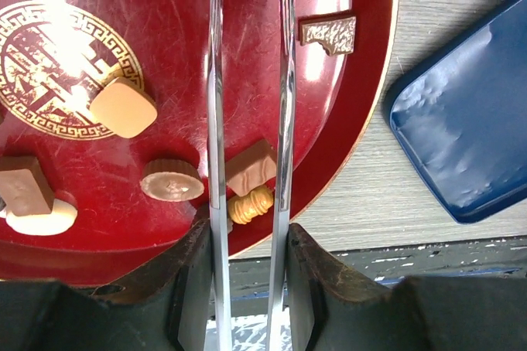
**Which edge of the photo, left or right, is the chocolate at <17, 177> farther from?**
Right

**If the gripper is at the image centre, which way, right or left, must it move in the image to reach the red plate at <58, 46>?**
Left

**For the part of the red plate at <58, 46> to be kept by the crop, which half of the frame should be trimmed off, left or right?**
Right

